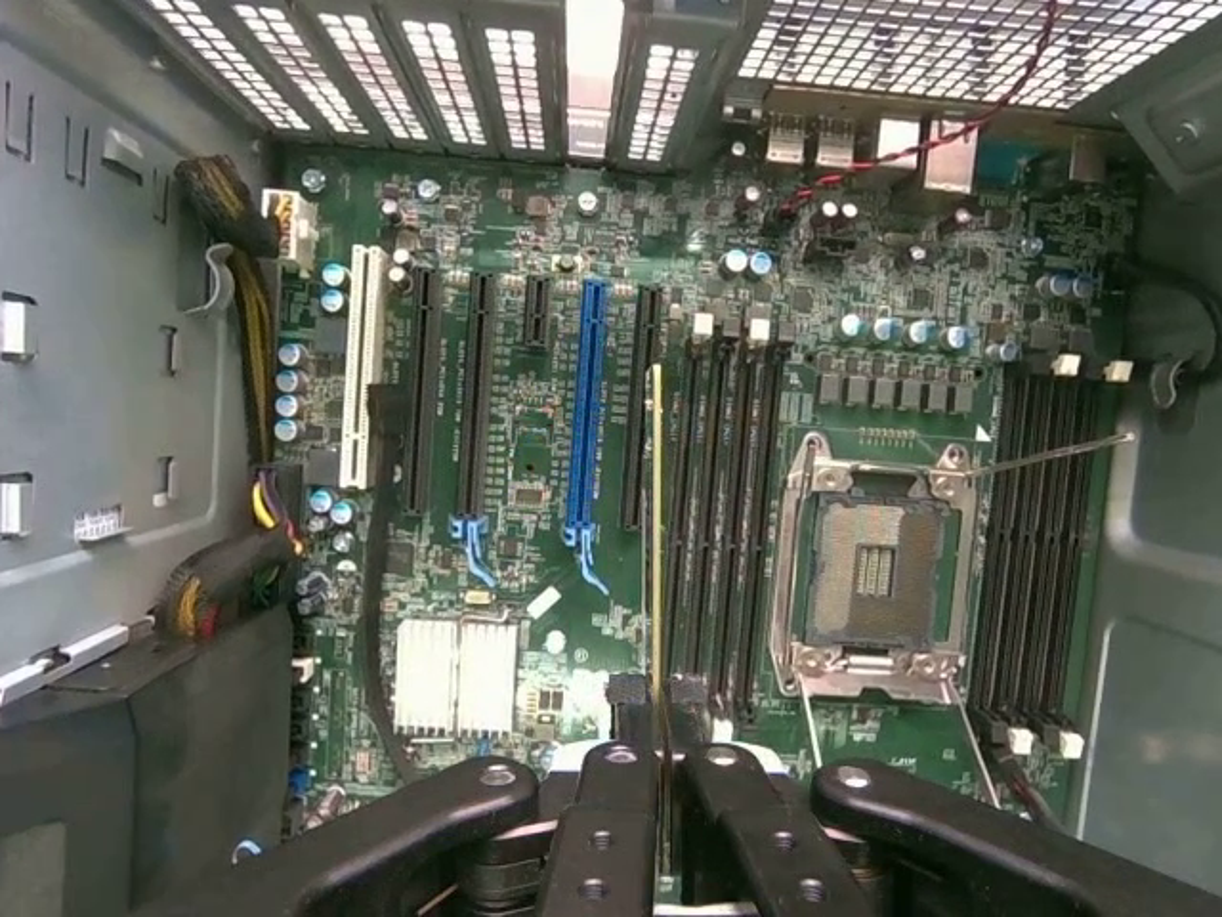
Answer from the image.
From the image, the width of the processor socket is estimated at 8 cm.
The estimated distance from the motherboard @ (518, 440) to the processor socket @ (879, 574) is 15 cm.
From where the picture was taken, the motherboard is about 28 cm away.
